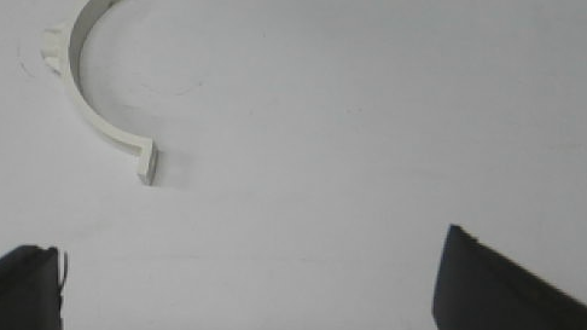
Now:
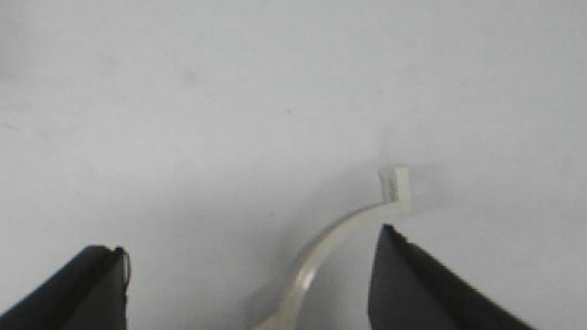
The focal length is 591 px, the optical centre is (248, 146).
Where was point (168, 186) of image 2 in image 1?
[527, 23]
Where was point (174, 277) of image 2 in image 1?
[528, 80]
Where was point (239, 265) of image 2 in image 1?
[576, 82]
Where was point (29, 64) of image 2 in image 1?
out of view
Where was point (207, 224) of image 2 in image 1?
[553, 52]
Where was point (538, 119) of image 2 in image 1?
out of view
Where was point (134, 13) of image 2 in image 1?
out of view
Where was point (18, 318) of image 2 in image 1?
on the gripper
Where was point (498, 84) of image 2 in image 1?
out of view
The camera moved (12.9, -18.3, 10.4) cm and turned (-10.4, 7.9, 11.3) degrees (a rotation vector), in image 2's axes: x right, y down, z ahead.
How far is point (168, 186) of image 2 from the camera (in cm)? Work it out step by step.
Match in image 1: (527, 23)
Lens distortion: small
Corrected for the turn = (527, 23) rotated by (10.4, -7.9, -11.3) degrees = (407, -131)
Parallax in y = -131 - 186 = -317 px
Pixels from centre = -131 - 146 = -277 px
Depth = (focal length × move down - pixels from centre × move ahead) / parallax = (591 × (-18.3) - (-277) × 10.4) / (-317) = (-10815.3 - (-2880.8)) / (-317) = -7934.5 / (-317) = 25.0 cm
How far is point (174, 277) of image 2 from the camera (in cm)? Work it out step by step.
Match in image 1: (528, 80)
Lens distortion: small
Corrected for the turn = (528, 80) rotated by (10.4, -7.9, -11.3) degrees = (416, -71)
Parallax in y = -71 - 277 = -348 px
Pixels from centre = -71 - 146 = -217 px
Depth = (focal length × move down - pixels from centre × move ahead) / parallax = (591 × (-18.3) - (-217) × 10.4) / (-348) = (-10815.3 - (-2256.8)) / (-348) = -8558.5 / (-348) = 24.6 cm
